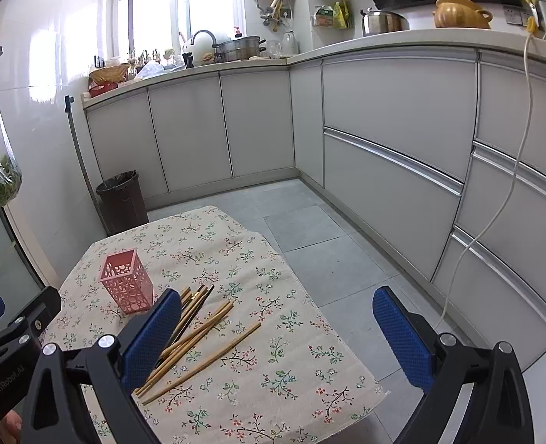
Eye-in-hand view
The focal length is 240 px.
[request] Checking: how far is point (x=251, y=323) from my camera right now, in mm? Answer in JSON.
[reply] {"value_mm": 366}
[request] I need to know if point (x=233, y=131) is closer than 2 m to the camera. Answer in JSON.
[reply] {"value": true}
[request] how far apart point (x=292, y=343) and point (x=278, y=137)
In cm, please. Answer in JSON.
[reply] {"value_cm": 126.3}
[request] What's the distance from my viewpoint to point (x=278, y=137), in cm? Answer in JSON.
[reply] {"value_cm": 138.2}
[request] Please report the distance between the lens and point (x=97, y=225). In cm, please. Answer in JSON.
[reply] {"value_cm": 101.6}
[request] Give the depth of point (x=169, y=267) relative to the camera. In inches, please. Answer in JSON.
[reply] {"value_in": 19.6}
